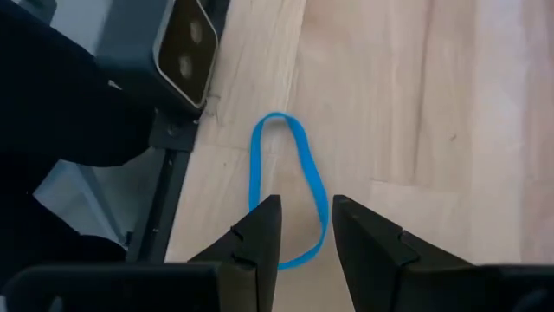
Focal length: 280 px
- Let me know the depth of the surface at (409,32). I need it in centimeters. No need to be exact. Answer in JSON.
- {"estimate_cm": 14}
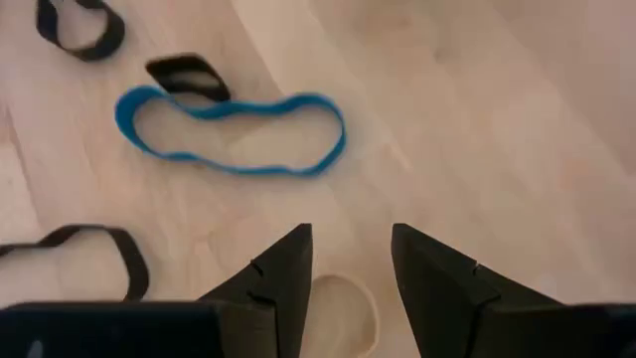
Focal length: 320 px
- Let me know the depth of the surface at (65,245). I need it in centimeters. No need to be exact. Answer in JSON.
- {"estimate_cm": 21}
